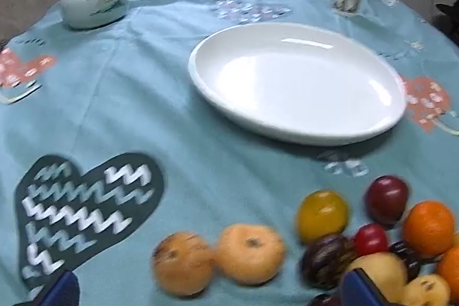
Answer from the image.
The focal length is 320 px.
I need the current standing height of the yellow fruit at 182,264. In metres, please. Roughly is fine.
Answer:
0.03
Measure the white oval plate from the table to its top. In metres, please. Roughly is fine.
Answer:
0.03
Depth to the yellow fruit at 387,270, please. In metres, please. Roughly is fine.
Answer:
0.17
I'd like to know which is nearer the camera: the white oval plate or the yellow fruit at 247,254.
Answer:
yellow fruit
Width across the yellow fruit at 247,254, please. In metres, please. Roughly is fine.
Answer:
0.04
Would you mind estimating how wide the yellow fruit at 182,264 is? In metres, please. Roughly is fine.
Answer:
0.04
